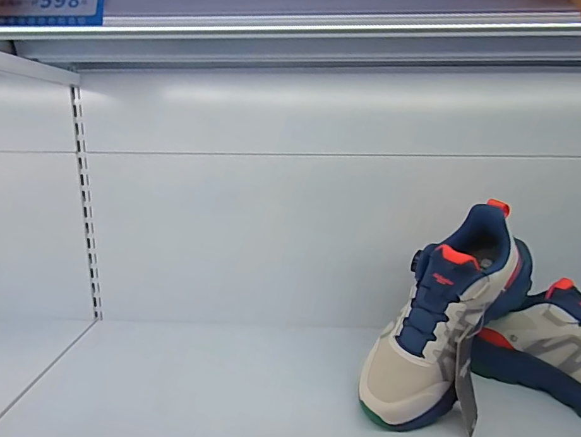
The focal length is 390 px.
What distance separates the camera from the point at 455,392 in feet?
1.363

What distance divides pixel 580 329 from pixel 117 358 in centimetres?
64.5

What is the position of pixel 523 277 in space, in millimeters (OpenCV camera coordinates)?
(266, 69, 473)

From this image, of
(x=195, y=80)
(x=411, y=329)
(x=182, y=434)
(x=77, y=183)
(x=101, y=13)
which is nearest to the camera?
(x=101, y=13)

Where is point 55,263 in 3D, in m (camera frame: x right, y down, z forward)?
(-0.374, 0.072, 0.598)

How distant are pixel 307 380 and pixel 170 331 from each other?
0.835ft

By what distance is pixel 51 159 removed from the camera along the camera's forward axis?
56.0cm

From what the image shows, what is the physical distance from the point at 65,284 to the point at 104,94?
1.458 feet

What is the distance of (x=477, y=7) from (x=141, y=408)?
0.708 metres

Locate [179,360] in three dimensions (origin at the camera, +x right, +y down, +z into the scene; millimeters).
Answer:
(-199, 253, 678)

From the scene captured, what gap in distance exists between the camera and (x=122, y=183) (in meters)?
0.605

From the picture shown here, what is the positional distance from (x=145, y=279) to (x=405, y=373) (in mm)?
442

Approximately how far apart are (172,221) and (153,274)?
97 mm

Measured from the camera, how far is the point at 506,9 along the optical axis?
24.7 centimetres

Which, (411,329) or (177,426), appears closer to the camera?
(411,329)

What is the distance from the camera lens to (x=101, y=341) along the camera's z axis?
0.628m

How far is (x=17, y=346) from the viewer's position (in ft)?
1.945

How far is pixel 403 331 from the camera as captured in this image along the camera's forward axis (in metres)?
0.443

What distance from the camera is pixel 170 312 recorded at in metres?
0.675

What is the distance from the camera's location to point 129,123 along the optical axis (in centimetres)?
89.3

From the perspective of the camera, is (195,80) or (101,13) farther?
(195,80)

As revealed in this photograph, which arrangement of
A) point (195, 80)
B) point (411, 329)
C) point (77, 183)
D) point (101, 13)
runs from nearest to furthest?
point (101, 13), point (411, 329), point (77, 183), point (195, 80)

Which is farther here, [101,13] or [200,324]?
[200,324]
